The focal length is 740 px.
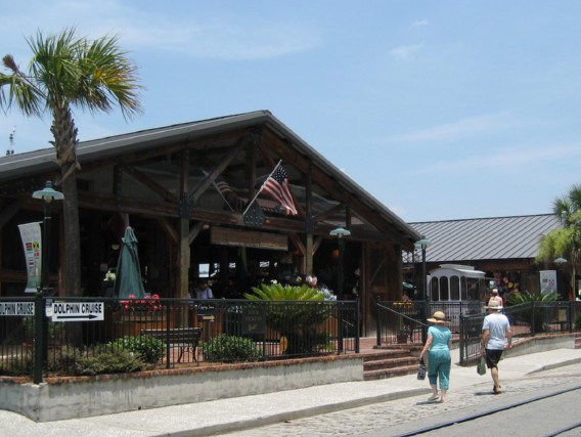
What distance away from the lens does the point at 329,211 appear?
23.6 metres

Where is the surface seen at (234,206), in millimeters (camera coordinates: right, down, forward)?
(-1550, -338, 20941)

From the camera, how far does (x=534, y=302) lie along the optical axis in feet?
86.1

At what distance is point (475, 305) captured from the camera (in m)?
23.8

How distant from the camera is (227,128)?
19.7 meters

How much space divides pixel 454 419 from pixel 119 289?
304 inches

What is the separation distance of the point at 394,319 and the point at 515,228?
2559 centimetres

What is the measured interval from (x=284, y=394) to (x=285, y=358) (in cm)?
120

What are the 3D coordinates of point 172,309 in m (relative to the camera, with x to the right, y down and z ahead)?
(-2.19, 1.69, 13.89)

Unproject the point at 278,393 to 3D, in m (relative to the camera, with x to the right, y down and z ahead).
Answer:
(-0.23, 3.46, 14.61)

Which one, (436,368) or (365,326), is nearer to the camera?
(436,368)

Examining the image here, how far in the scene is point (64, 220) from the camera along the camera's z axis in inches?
546

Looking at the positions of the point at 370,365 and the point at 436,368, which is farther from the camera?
the point at 370,365

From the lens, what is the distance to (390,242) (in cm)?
2614

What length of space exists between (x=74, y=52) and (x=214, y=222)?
7.21m

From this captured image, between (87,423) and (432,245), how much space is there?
35.9m

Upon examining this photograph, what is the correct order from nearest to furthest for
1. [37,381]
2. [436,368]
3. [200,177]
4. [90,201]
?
[37,381], [436,368], [90,201], [200,177]

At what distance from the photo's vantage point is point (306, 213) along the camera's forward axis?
22551 mm

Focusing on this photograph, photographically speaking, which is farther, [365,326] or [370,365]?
[365,326]

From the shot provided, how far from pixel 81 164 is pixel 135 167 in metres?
1.96

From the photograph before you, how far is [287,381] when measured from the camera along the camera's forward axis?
15135mm

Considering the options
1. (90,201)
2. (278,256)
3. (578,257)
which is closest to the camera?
(90,201)

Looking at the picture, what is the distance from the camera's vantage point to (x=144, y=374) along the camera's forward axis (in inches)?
482
